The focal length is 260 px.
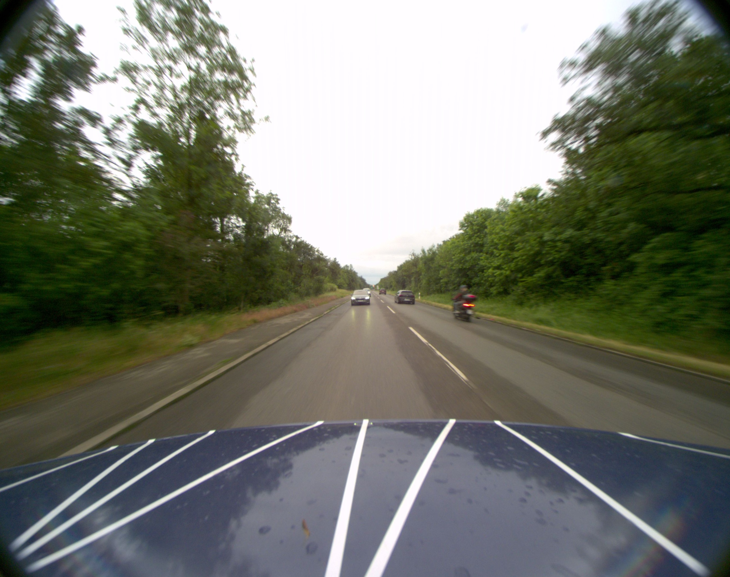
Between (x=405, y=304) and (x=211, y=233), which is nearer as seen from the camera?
(x=211, y=233)

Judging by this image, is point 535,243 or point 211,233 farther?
point 535,243

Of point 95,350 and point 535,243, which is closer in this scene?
point 95,350

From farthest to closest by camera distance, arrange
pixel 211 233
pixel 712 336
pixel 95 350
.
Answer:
1. pixel 211 233
2. pixel 712 336
3. pixel 95 350

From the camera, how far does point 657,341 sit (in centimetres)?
737

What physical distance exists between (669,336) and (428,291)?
3322 cm

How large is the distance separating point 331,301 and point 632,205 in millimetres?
24969

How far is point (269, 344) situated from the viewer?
7700mm

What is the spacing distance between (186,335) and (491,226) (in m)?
22.5

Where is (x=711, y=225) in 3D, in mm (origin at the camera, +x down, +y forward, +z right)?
(-2262, 8844, 11895)

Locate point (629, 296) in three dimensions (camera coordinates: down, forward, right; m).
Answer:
(0.21, 9.84, 10.08)

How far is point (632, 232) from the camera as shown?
9.39 metres

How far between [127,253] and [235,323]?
4004mm

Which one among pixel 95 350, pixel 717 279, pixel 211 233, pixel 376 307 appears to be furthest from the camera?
pixel 376 307

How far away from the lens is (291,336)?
9.06m

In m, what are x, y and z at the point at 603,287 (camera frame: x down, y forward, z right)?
(-0.18, 11.99, 11.07)

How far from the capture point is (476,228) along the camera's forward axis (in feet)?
78.2

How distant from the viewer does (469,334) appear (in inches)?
368

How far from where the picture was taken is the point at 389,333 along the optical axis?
9.33 meters

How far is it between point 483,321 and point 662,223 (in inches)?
268

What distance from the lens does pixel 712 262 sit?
7218 mm

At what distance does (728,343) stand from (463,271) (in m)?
19.9

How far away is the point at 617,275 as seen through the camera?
460 inches
